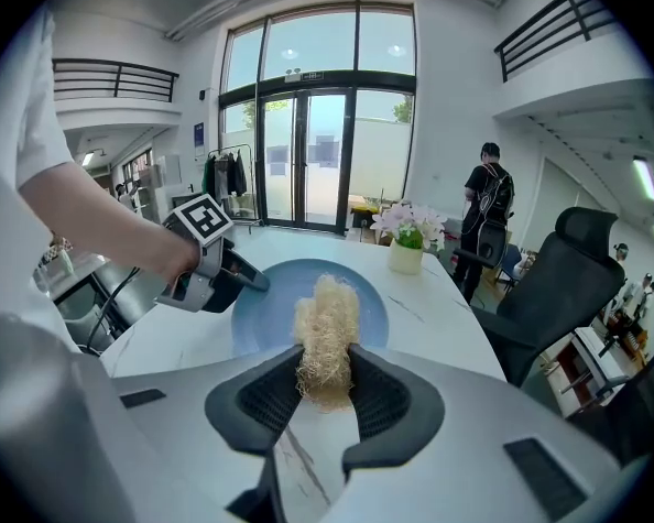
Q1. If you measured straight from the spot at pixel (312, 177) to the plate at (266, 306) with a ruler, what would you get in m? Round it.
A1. 2.8 metres

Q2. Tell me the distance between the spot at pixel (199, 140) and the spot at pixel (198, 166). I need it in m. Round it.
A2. 0.5 metres

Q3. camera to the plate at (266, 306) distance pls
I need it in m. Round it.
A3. 0.3 metres

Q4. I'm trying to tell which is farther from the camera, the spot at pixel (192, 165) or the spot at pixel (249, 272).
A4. the spot at pixel (192, 165)

